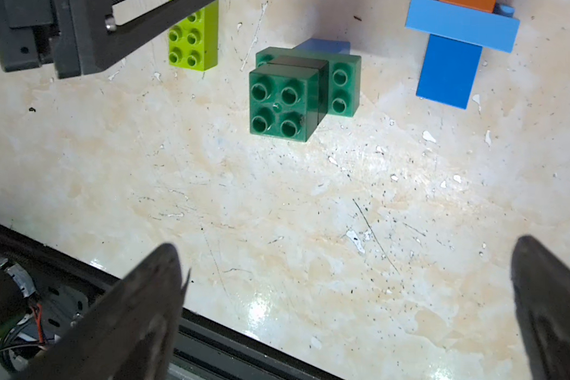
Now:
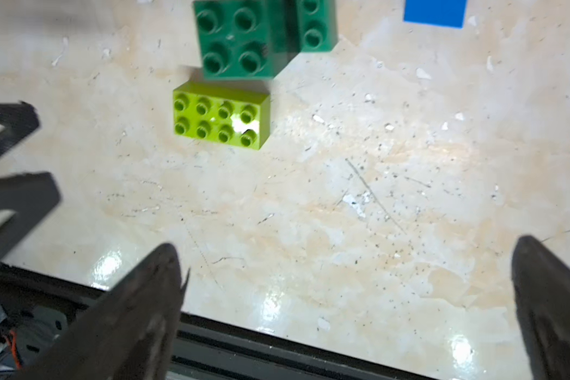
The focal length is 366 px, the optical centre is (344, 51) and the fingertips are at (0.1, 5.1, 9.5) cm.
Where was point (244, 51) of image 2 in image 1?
[286, 119]
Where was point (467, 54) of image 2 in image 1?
[469, 125]
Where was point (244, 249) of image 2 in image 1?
[253, 264]
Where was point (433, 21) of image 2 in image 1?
[440, 100]
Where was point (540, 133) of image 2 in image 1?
[527, 204]
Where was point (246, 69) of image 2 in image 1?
[286, 133]
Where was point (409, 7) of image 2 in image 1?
[422, 84]
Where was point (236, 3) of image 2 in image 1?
[284, 81]
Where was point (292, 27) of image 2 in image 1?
[323, 93]
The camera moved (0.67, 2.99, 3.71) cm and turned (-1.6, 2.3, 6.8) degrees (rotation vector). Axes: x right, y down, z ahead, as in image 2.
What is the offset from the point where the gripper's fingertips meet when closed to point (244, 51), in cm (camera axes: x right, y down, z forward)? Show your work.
Same point in image 1: (286, 119)
Lens distortion: small, but non-square pixels can throw off triangulation
Estimated depth ~ 14.6 cm
Right of the camera = (x - centre x) * depth / focal length = (244 - 344) * 14.6 / 366 = -4.0 cm
Down from the camera = (y - centre y) * depth / focal length = (51 - 51) * 14.6 / 366 = 0.0 cm
From the fingertips = (right, down, depth) - fingertips = (-4.0, 0.0, 14.6) - (0.1, 5.1, 9.5) = (-4.1, -5.1, 5.1) cm
Would closing now pinch that exact spot? no
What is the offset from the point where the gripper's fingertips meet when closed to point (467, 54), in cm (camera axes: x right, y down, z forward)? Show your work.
Same point in image 1: (469, 125)
Lens distortion: small, but non-square pixels can throw off triangulation
Estimated depth ~ 22.8 cm
Right of the camera = (x - centre x) * depth / focal length = (467 - 344) * 22.8 / 366 = 7.7 cm
Down from the camera = (y - centre y) * depth / focal length = (54 - 51) * 22.8 / 366 = 0.2 cm
From the fingertips = (right, down, depth) - fingertips = (7.7, 0.2, 22.8) - (0.1, 5.1, 9.5) = (7.6, -4.9, 13.3) cm
Would closing now pinch that exact spot? no
